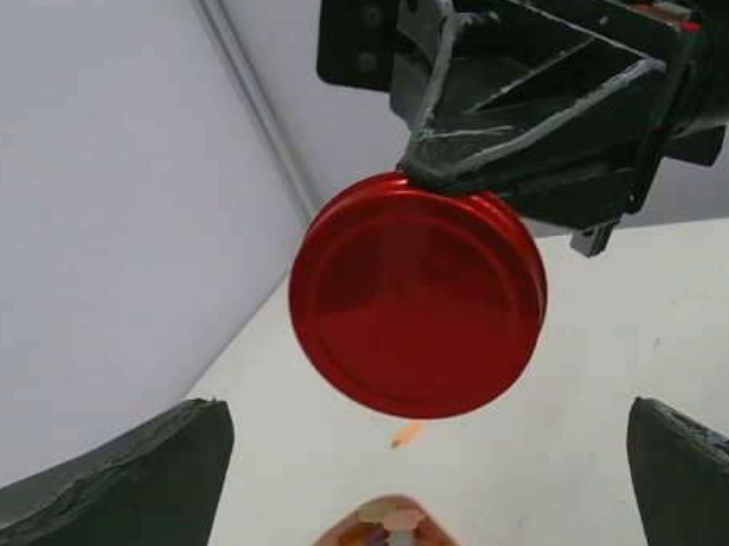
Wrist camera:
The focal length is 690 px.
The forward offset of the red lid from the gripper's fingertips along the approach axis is 3.5 cm.
